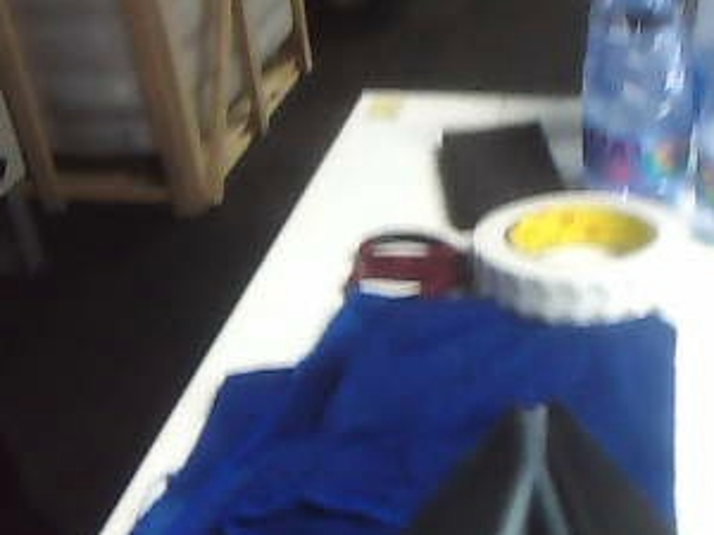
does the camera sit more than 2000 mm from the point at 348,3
yes

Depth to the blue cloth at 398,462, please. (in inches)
18.3 in

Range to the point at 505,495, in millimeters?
84 mm

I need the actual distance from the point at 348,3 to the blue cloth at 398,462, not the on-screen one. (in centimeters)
216.4 cm

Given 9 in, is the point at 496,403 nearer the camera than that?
no

